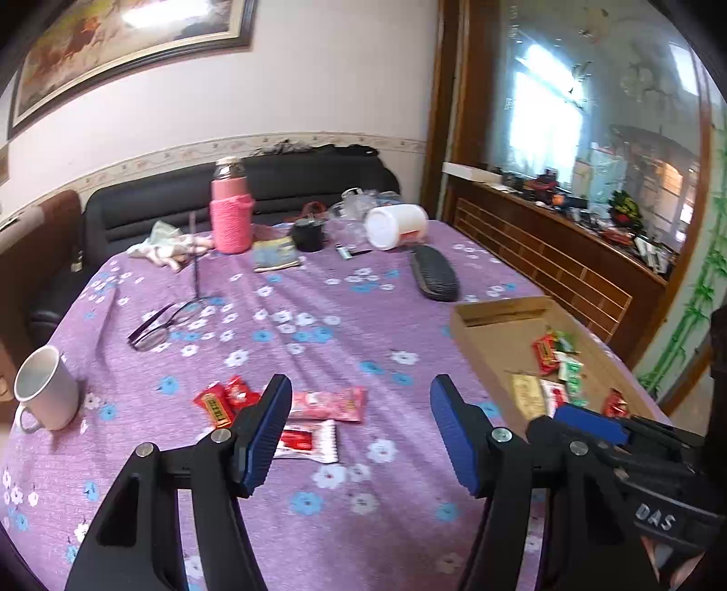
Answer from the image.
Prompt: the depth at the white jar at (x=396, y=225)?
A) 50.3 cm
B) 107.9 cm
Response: A) 50.3 cm

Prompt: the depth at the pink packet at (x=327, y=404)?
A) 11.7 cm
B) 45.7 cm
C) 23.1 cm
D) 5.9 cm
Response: C) 23.1 cm

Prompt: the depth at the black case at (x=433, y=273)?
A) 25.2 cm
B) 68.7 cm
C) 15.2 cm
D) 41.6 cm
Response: D) 41.6 cm

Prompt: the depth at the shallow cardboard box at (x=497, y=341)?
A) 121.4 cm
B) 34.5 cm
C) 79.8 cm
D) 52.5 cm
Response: B) 34.5 cm

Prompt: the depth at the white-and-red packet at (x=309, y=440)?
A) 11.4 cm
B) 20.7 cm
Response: B) 20.7 cm

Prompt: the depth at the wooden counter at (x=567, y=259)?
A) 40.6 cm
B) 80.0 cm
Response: B) 80.0 cm

